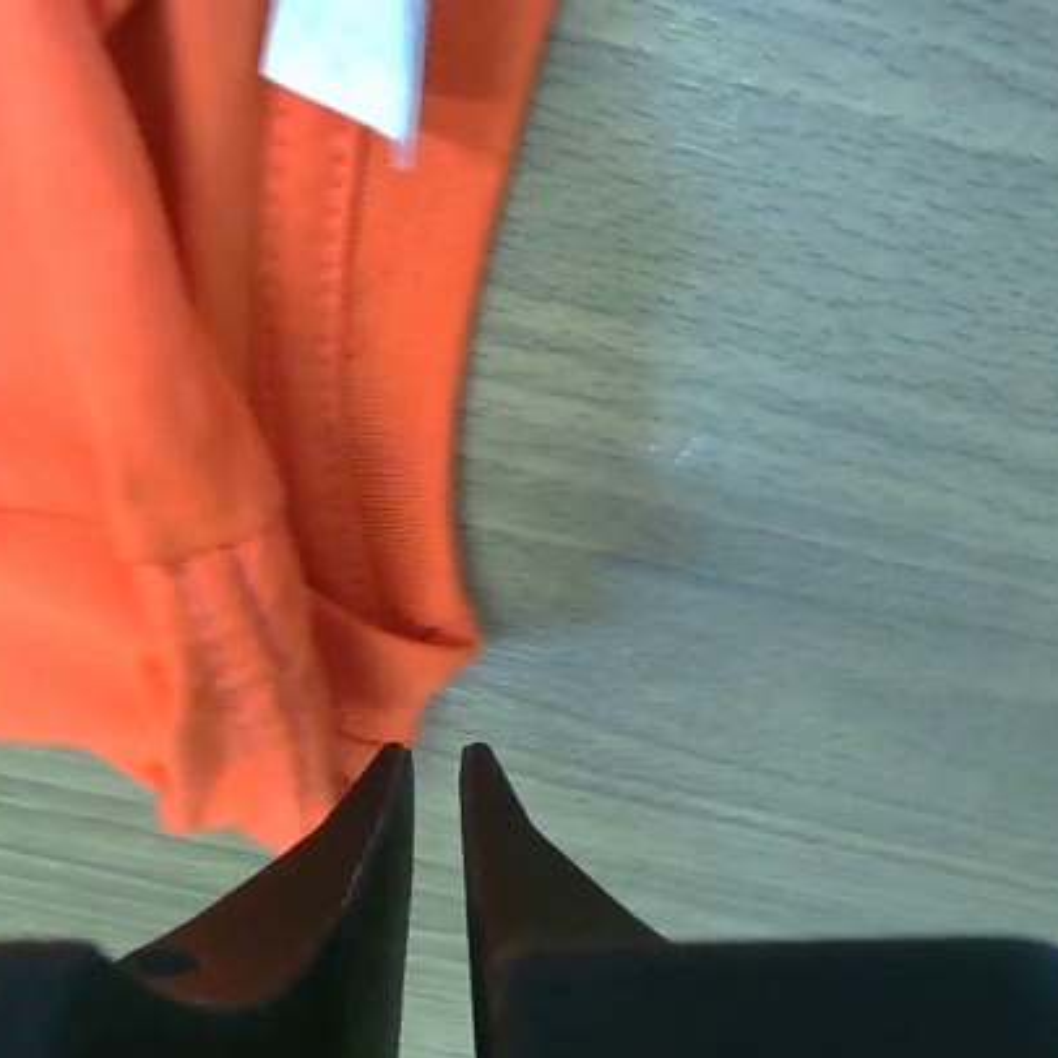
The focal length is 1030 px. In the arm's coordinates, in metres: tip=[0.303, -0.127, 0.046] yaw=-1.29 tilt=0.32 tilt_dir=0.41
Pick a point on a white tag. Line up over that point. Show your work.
White tag: pixel (353, 53)
Going straight down, the gripper lands at: (444, 691)
Offset right in the picture ~ -0.007 m
Offset up in the picture ~ 0.090 m
Picture right, in the arm's axes = (cos(yaw), sin(yaw)) = (cos(-1.29), sin(-1.29)) = (0.277, -0.961)
Picture up, in the arm's axes = (-sin(yaw), cos(yaw)) = (0.961, 0.277)
Move = offset right * picture right + offset up * picture up = -0.007 * (0.277, -0.961) + 0.090 * (0.961, 0.277) = (0.085, 0.032) m
Target = tip + move = (0.303, -0.127) + (0.085, 0.032) = (0.388, -0.095) m
Length of the move = sqrt(0.085**2 + 0.032**2) = 0.091 m
Lined up before moving (within 0.02 m)? 0.091 >= 0.02, so no
